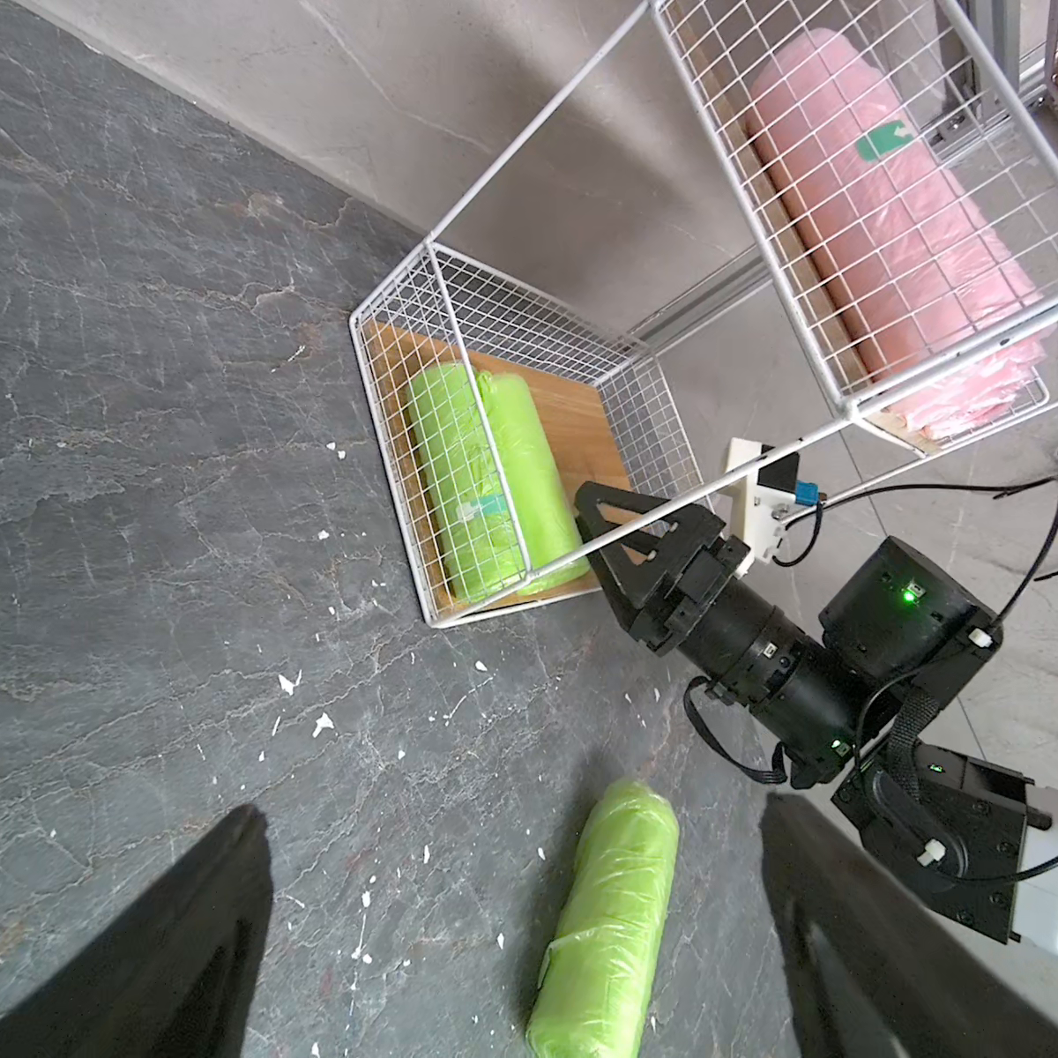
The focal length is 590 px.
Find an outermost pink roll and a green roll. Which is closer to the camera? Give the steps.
Outermost pink roll: pixel (919, 270), depth ≈ 20.6 cm
Green roll: pixel (601, 957), depth ≈ 29.5 cm
Depths: 20.6 < 29.5
Answer: outermost pink roll
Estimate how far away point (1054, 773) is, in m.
0.52
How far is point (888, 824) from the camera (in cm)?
28.5
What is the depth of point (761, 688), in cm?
32.1
